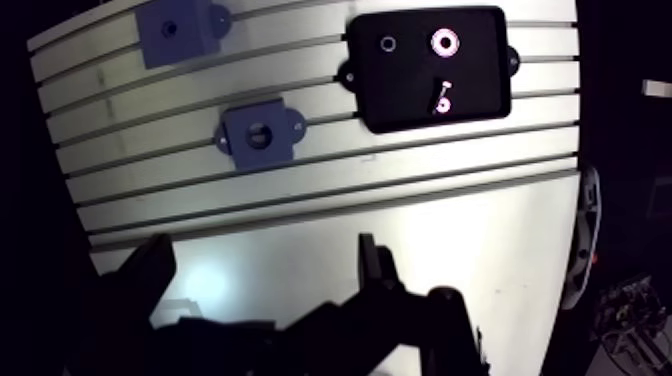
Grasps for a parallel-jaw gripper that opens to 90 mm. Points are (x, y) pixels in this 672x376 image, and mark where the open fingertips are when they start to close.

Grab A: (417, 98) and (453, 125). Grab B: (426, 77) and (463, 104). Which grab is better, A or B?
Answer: B

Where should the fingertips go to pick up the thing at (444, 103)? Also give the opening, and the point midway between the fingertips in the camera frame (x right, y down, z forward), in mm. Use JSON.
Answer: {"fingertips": [[420, 87], [463, 98]], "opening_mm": 61, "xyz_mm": [142, -135, 464]}

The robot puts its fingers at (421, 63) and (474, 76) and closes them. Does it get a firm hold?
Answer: No

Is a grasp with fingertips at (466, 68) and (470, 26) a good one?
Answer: No

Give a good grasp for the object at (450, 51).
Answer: [[442, 65], [444, 21]]

